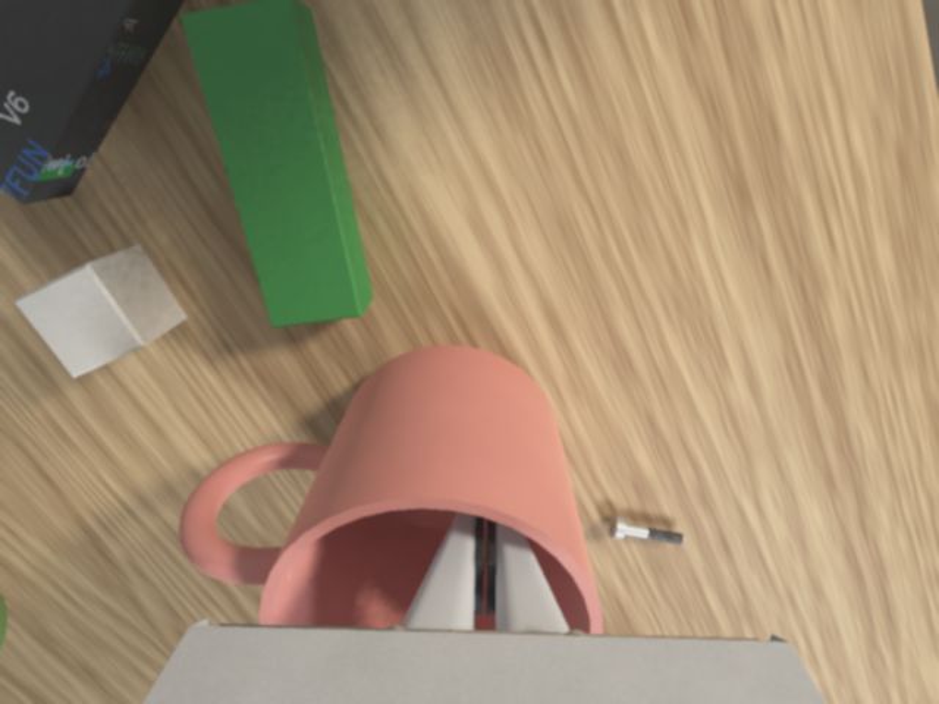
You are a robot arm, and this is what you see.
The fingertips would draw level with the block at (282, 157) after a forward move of 4.1 centimetres.
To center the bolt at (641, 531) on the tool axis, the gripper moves 6.5 centimetres to the right and 5.2 centimetres down.
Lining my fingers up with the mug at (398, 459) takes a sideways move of 2.2 centimetres to the left.
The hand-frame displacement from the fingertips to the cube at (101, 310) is 12.2 centimetres to the left, 5.1 centimetres up and 3.4 centimetres forward.
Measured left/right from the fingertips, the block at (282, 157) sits 6.1 centimetres to the left.
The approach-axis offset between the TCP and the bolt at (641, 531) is 6.2 centimetres.
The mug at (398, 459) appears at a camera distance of 14.2 centimetres.
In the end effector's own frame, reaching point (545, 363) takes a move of 2.2 centimetres to the right, 2.2 centimetres up and 6.6 centimetres forward.
